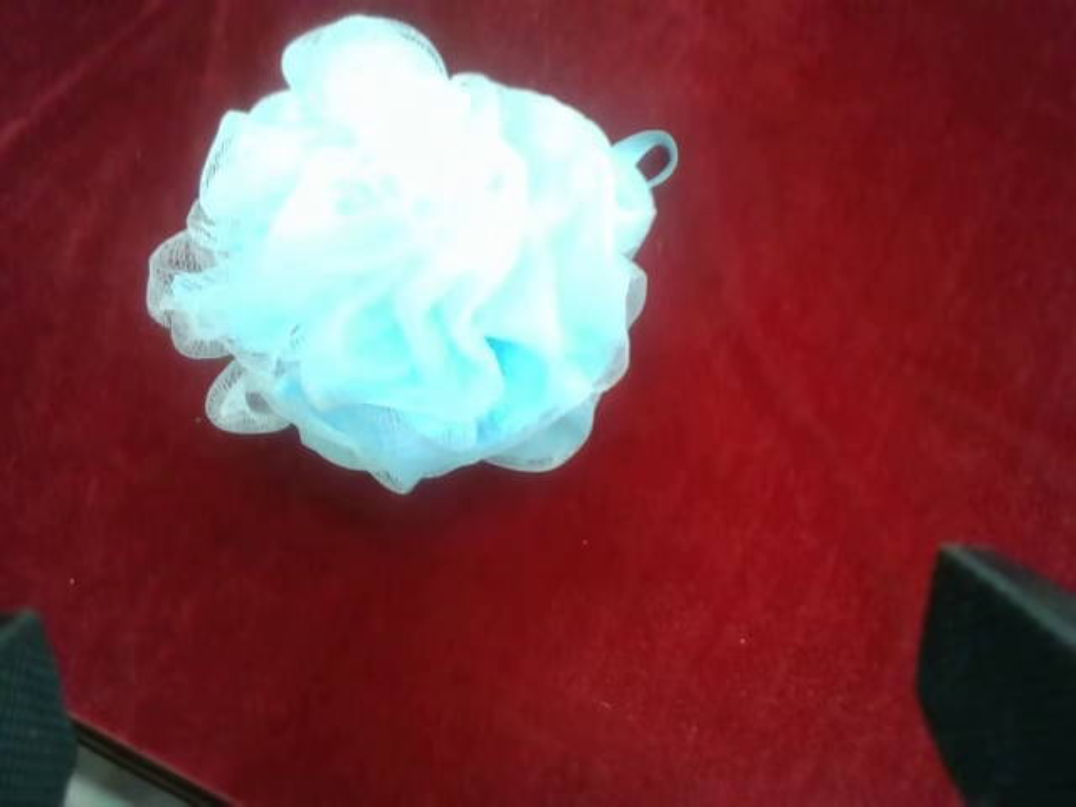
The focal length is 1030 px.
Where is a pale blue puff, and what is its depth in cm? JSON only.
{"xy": [404, 251], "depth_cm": 26.9}
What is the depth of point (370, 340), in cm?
27.4
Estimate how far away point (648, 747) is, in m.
0.318
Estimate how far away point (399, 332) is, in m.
0.275
